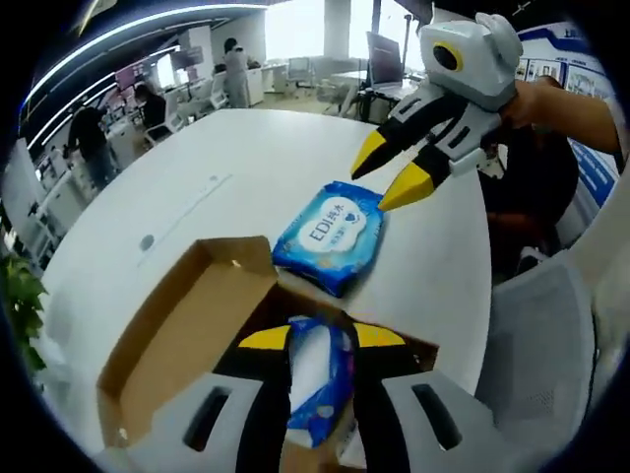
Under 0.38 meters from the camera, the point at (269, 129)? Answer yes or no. no
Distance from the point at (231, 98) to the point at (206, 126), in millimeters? about 2786 millimeters
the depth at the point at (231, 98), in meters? about 2.607 meters
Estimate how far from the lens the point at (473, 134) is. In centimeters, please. about 11.2 centimeters
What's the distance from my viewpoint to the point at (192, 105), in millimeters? about 2025 millimeters
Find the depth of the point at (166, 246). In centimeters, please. about 30.1 centimeters
